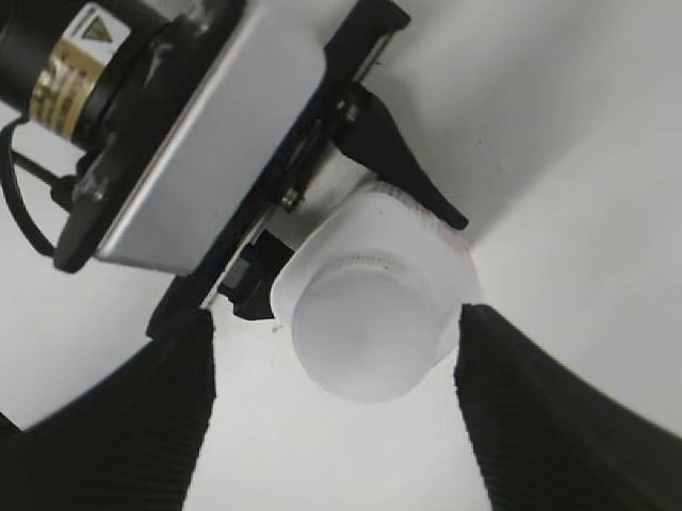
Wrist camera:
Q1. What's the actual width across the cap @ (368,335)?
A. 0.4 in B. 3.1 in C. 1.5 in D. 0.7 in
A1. C

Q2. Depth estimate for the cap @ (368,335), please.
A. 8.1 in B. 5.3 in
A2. B

